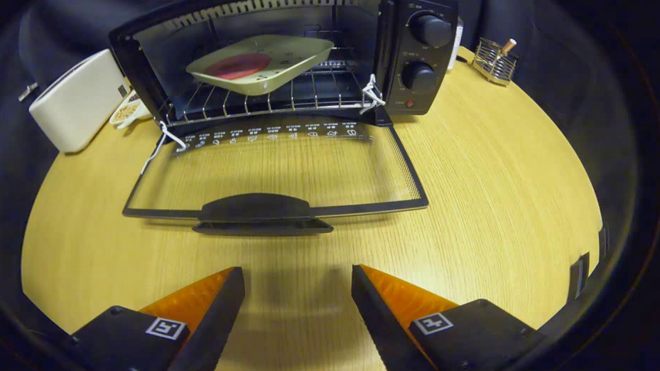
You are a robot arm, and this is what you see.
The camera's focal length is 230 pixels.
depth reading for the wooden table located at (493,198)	20.5 cm.
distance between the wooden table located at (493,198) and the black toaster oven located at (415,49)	18.6 cm.
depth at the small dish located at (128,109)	26.9 cm.
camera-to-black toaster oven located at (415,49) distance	16.9 cm.
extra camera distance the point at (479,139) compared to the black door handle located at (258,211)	11.0 cm.
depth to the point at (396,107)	24.1 cm.
